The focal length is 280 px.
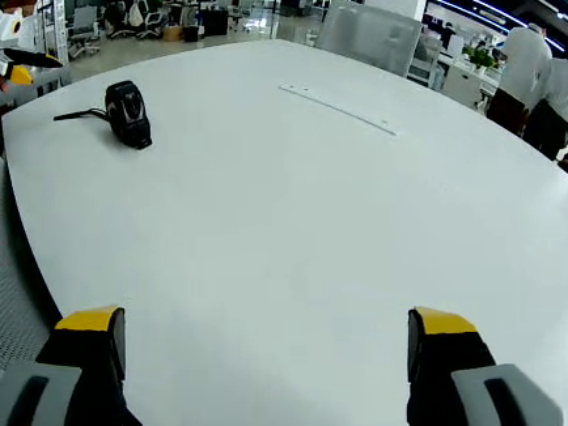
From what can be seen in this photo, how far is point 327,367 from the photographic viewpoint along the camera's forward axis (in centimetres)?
19.5

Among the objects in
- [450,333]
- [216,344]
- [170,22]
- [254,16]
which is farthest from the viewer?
[254,16]

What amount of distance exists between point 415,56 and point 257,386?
3080 mm

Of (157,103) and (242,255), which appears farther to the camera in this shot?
(157,103)

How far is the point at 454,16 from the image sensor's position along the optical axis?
4.227m

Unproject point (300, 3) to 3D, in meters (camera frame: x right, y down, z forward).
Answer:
(0.471, -4.512, 4.775)

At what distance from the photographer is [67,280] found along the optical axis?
19.6 centimetres

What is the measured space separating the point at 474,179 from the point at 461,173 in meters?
0.033

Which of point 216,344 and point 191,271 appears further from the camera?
point 191,271

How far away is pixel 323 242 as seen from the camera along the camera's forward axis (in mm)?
289

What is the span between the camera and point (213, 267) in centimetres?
24.6

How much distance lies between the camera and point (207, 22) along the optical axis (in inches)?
155.54

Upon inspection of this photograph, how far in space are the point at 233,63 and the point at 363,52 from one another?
2.180 ft

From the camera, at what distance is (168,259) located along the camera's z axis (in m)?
0.241

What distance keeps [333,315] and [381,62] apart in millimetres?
1146

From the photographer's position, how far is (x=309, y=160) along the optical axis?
396 millimetres

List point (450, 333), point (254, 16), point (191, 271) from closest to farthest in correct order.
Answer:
point (450, 333) < point (191, 271) < point (254, 16)

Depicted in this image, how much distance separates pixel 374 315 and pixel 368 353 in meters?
0.039

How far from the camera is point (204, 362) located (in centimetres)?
18.3

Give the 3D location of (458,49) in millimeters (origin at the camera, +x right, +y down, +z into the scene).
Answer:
(3016, -2587, 3355)

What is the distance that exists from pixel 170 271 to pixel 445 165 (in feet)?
1.613

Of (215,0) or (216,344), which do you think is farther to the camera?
(215,0)

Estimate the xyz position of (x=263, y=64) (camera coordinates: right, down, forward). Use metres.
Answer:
(-0.054, -0.439, 0.740)
